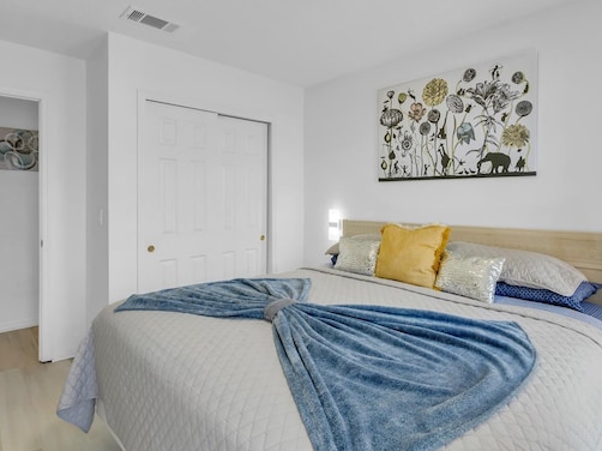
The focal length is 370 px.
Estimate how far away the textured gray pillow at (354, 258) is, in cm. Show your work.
Edges: (338, 248), (377, 255)
True size: about 28.5 cm
Size in pixels = sqrt((377 - 338)^2 + (255 - 248)^2) = 40 px
Depth = focal length * true size / size in pixels = 370 * 28.5 / 40 = 263.6 cm
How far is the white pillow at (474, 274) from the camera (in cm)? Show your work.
Edges: (439, 265), (497, 281)
True size: about 33.3 cm
Size in pixels = sqrt((497 - 439)^2 + (281 - 265)^2) = 60 px
Depth = focal length * true size / size in pixels = 370 * 33.3 / 60 = 205.3 cm
